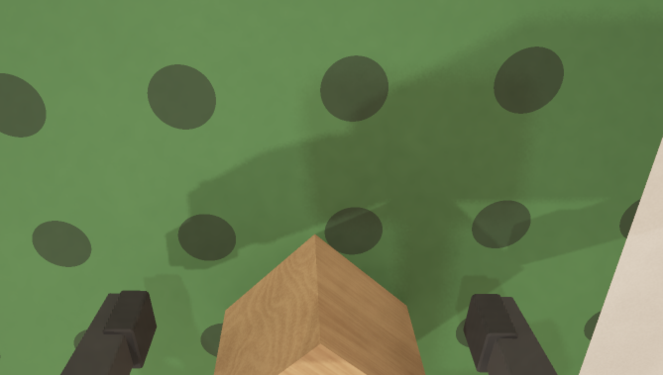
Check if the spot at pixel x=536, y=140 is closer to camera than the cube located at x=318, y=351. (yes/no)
no
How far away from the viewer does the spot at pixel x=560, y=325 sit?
0.18 metres
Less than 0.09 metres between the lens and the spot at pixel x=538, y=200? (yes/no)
no
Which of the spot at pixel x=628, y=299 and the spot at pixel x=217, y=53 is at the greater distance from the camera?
the spot at pixel x=628, y=299
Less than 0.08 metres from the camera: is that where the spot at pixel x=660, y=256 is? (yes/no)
no
